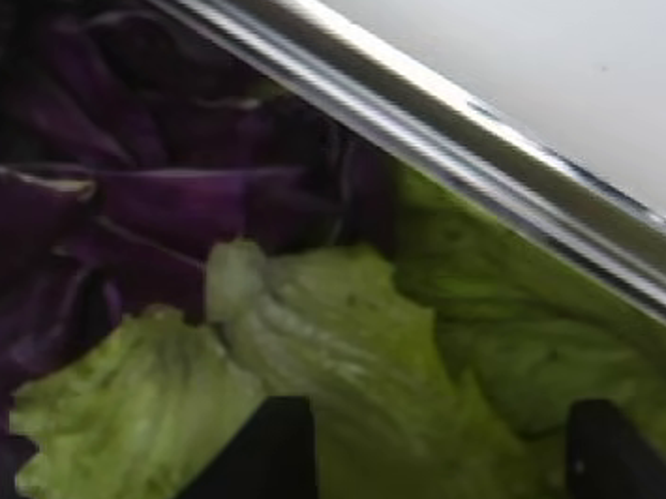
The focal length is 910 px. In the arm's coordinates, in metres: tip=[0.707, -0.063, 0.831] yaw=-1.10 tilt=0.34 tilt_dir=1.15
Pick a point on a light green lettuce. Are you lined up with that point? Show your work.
Light green lettuce: pixel (402, 357)
Where the gripper would land: (444, 464)
Error right in the image ≈ -0.006 m
Error up in the image ≈ 0.013 m
Image right, in the arm's axes = (cos(yaw), sin(yaw)) = (cos(-1.10), sin(-1.10)) = (0.454, -0.891)
Image up, in the arm's axes = (-sin(yaw), cos(yaw)) = (0.891, 0.454)
Move = error right · image right + error up · image up = -0.006 · (0.454, -0.891) + 0.013 · (0.891, 0.454) = (0.009, 0.011) m
Target = tip + move = (0.707, -0.063) + (0.009, 0.011) = (0.716, -0.052) m
Length of the move = √(0.009² + 0.011²) = 0.014 m
Lined up (within 0.02 m)? 0.014 < 0.02, so yes
